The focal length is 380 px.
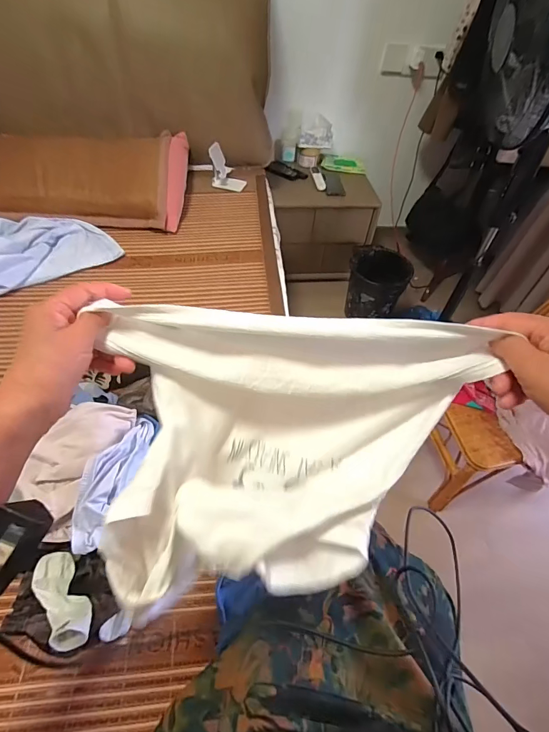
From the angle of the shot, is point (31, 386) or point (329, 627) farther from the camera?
point (329, 627)

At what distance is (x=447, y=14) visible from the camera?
4.395ft

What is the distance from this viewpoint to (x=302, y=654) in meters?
0.45

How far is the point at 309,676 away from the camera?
0.44 m

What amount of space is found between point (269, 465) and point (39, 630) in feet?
1.40

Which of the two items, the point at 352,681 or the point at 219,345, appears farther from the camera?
the point at 352,681

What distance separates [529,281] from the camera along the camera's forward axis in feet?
5.16

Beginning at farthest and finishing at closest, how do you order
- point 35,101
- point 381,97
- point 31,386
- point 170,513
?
point 381,97
point 35,101
point 170,513
point 31,386

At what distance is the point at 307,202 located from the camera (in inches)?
59.58

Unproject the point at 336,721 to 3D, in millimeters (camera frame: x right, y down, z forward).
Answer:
(67, 385, 407)

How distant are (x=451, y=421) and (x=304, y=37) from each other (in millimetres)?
1437

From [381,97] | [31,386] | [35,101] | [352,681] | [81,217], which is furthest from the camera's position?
[381,97]

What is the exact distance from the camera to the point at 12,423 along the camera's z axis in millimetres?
275

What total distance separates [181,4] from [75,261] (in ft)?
2.74

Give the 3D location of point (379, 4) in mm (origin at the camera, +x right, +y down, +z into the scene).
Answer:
(369, -1265, 1314)

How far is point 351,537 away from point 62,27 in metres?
1.62

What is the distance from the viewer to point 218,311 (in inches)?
12.92

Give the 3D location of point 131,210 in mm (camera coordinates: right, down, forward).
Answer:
(-435, -473, 1144)

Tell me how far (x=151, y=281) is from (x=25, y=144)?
1.940ft

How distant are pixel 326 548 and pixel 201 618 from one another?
318 mm

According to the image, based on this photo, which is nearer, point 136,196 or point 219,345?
point 219,345

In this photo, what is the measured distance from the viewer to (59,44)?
3.871 feet

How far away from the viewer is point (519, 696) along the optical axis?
993 mm
